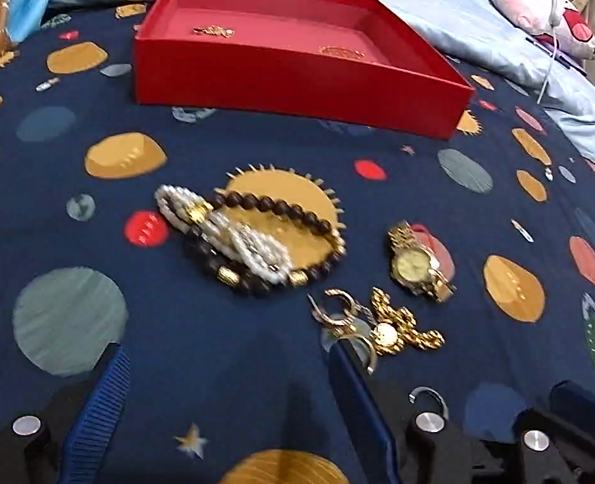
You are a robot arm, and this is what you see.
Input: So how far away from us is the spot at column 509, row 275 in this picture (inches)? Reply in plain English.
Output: In camera coordinates, the spot at column 509, row 275 has a depth of 8 inches.
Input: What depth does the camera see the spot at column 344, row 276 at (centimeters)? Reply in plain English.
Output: The camera sees the spot at column 344, row 276 at a depth of 18 centimeters.
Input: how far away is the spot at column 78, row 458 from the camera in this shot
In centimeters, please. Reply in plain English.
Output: Seen from the camera, the spot at column 78, row 458 lies at a depth of 6 centimeters.
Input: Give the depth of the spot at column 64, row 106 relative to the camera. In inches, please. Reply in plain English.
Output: Along the camera's viewing axis, the spot at column 64, row 106 is 9 inches out.
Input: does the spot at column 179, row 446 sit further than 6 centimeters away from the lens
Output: Yes.
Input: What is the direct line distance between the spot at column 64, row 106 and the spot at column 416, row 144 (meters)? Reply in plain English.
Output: The spot at column 416, row 144 lies at a distance from the spot at column 64, row 106 of about 0.25 meters.
